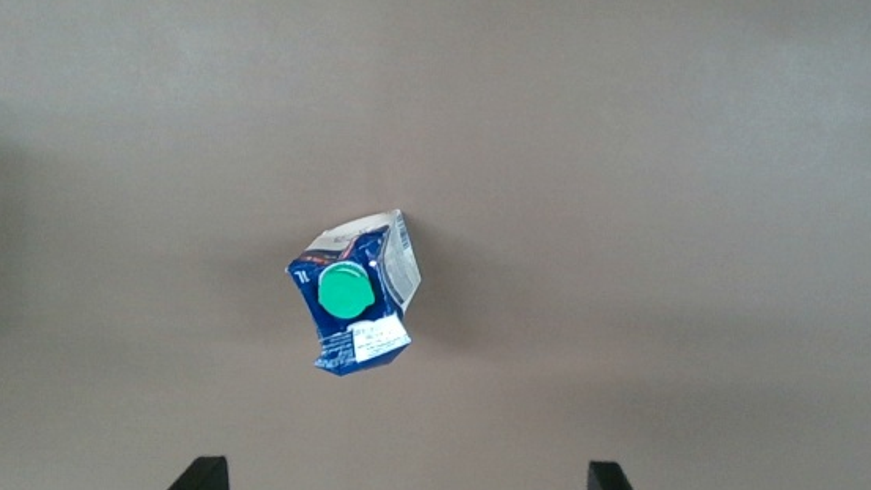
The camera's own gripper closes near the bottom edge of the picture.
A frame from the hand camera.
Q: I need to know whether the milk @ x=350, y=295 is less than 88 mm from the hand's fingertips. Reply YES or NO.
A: NO
